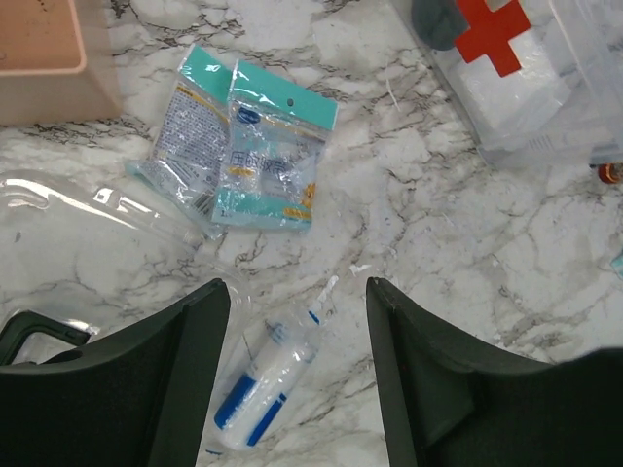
Width of the teal header @ [263, 88] please.
-> 1.9 centimetres
Estimate how far from the lens the red cross @ [492, 28] is.
A: 80.4 centimetres B: 42.7 centimetres C: 22.7 centimetres
-> C: 22.7 centimetres
How much does the teal-topped packet @ [282, 122] measure along its longest side?
A: 3.0 centimetres B: 9.5 centimetres C: 5.4 centimetres D: 16.9 centimetres
-> B: 9.5 centimetres
If I'm looking through this camera, how far away is the teal header @ [263, 88]?
A: 66.6 centimetres B: 33.2 centimetres C: 23.5 centimetres D: 47.1 centimetres
-> C: 23.5 centimetres
